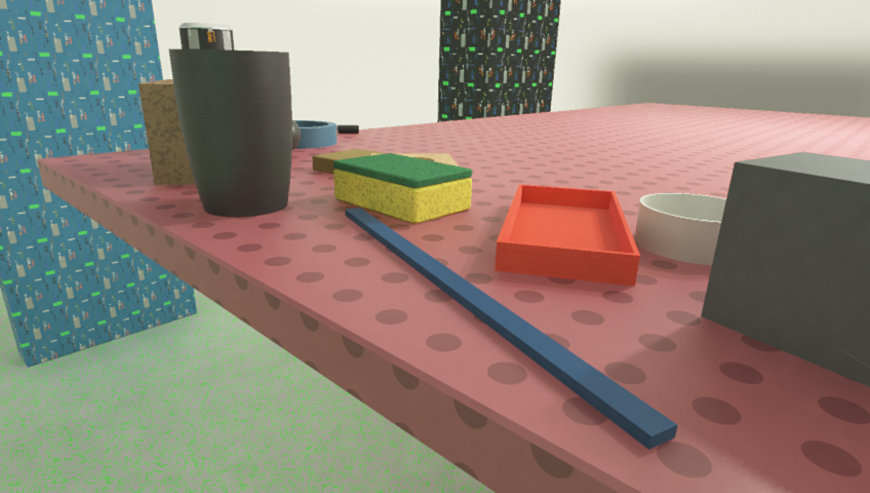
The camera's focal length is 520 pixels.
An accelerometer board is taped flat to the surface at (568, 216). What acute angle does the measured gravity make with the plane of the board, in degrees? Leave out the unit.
90
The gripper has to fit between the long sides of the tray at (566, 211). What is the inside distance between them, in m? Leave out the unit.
0.064
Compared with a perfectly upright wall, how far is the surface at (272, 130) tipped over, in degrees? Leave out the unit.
4
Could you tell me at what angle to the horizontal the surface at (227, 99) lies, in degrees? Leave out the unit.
89
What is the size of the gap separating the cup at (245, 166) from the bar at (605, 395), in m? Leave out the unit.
0.047
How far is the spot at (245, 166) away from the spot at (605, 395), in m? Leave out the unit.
0.265
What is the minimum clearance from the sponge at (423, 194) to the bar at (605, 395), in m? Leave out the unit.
0.009
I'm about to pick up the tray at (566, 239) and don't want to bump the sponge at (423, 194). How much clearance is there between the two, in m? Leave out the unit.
0.032
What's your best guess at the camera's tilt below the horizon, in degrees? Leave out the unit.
20
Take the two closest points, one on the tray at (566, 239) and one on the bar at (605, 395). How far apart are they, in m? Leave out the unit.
0.026
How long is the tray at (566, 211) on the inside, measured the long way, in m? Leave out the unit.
0.135
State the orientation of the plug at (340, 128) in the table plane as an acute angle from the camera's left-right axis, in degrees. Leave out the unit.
4
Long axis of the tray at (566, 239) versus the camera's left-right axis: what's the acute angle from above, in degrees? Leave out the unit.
77
